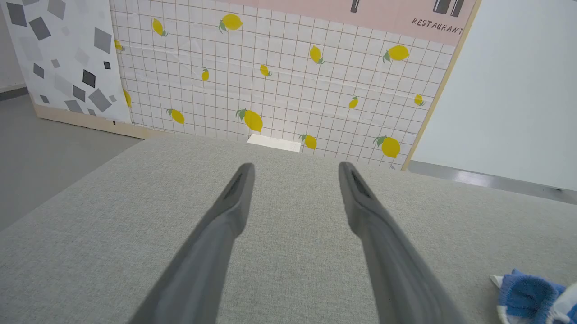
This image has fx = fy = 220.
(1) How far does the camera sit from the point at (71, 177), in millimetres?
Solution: 760 mm
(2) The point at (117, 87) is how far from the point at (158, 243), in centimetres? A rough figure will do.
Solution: 99 cm
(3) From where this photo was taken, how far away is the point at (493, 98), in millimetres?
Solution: 933 mm
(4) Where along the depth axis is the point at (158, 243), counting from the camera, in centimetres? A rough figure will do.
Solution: 22 cm
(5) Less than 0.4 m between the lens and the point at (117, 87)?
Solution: no
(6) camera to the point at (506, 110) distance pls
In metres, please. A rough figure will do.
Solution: 0.95 m
